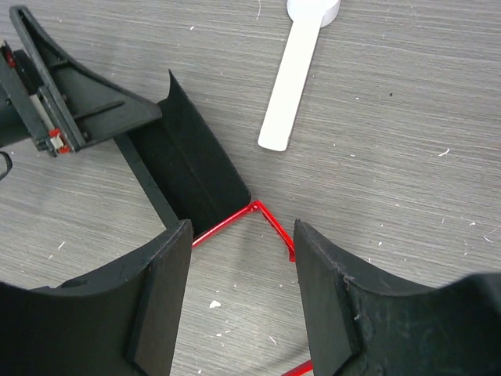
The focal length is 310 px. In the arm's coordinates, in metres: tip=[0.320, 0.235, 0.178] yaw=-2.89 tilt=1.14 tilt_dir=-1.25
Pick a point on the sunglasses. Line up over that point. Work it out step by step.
Sunglasses: at (235, 215)
Spot straight below the gripper: (267, 251)
Error right in the picture ≈ -0.032 m
Error up in the picture ≈ 0.035 m
Picture right, in the arm's axes = (cos(yaw), sin(yaw)) = (cos(-2.89), sin(-2.89)) = (-0.969, -0.249)
Picture up, in the arm's axes = (-sin(yaw), cos(yaw)) = (0.249, -0.969)
Move = error right × picture right + error up × picture up = -0.032 × (-0.969, -0.249) + 0.035 × (0.249, -0.969) = (0.040, -0.026) m
Goal = tip + move = (0.320, 0.235) + (0.040, -0.026) = (0.360, 0.209) m
Length of the move = √(0.040² + (-0.026)²) = 0.048 m
Already lined up (within 0.02 m)? 0.048 ≥ 0.02, so no
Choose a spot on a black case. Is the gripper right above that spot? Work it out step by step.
Black case: at (200, 168)
Spot straight below the gripper: (267, 251)
Error right in the picture ≈ -0.070 m
Error up in the picture ≈ 0.086 m
Picture right, in the arm's axes = (cos(yaw), sin(yaw)) = (cos(-2.89), sin(-2.89)) = (-0.969, -0.249)
Picture up, in the arm's axes = (-sin(yaw), cos(yaw)) = (0.249, -0.969)
Move = error right × picture right + error up × picture up = -0.070 × (-0.969, -0.249) + 0.086 × (0.249, -0.969) = (0.089, -0.066) m
Goal = tip + move = (0.320, 0.235) + (0.089, -0.066) = (0.409, 0.169) m
Length of the move = √(0.089² + (-0.066)²) = 0.111 m
Lined up (within 0.02 m)? 0.111 ≥ 0.02, so no
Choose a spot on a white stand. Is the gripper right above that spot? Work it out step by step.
White stand: at (293, 86)
Spot straight below the gripper: (267, 251)
Error right in the picture ≈ 0.031 m
Error up in the picture ≈ 0.164 m
Picture right, in the arm's axes = (cos(yaw), sin(yaw)) = (cos(-2.89), sin(-2.89)) = (-0.969, -0.249)
Picture up, in the arm's axes = (-sin(yaw), cos(yaw)) = (0.249, -0.969)
Move = error right × picture right + error up × picture up = 0.031 × (-0.969, -0.249) + 0.164 × (0.249, -0.969) = (0.011, -0.167) m
Goal = tip + move = (0.320, 0.235) + (0.011, -0.167) = (0.331, 0.068) m
Length of the move = √(0.011² + (-0.167)²) = 0.167 m
Lined up (within 0.02 m)? 0.167 ≥ 0.02, so no
